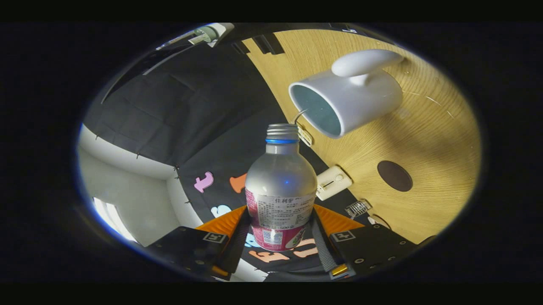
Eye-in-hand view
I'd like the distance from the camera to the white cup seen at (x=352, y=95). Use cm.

I'd estimate 8.5cm.

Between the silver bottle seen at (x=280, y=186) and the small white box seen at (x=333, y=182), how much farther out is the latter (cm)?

Depth difference is 42.6cm.

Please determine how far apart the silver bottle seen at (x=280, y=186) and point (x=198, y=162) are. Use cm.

Looks like 119.2cm.

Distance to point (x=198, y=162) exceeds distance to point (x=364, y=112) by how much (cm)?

My estimate is 98.7cm.

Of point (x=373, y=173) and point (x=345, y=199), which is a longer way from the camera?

Point (x=345, y=199), I'd say.

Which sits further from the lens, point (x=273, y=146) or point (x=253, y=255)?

My answer is point (x=253, y=255).

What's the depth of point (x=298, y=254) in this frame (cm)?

75.6cm or so.

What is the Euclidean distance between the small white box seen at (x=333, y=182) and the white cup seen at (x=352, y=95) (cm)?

Roughly 50.1cm in a straight line.

